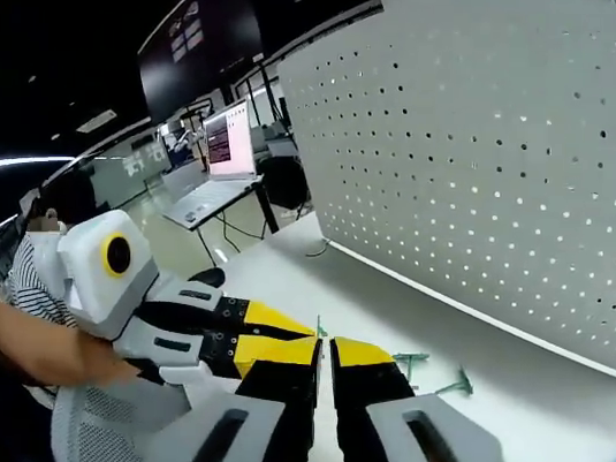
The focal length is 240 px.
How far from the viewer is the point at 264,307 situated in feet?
0.514

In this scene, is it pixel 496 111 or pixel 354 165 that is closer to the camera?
pixel 496 111

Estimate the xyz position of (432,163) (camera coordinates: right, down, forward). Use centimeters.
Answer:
(13.2, -7.2, 22.9)

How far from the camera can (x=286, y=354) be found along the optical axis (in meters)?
0.084

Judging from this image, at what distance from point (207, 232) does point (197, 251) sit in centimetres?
43.0

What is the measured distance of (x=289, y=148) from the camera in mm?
2605

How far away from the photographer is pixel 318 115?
343mm

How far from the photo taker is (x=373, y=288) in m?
0.374

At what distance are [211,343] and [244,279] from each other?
0.371 meters

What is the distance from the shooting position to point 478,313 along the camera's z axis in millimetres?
258

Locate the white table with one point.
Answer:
[537, 400]

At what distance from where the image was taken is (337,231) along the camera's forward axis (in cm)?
46.4

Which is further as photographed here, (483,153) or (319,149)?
(319,149)

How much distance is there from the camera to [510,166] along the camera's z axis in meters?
0.155

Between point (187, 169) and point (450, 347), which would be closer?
point (450, 347)

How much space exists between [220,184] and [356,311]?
2.112 ft

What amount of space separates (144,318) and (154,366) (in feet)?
0.122

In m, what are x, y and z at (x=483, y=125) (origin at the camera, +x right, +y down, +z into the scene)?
(0.154, -0.093, 0.160)
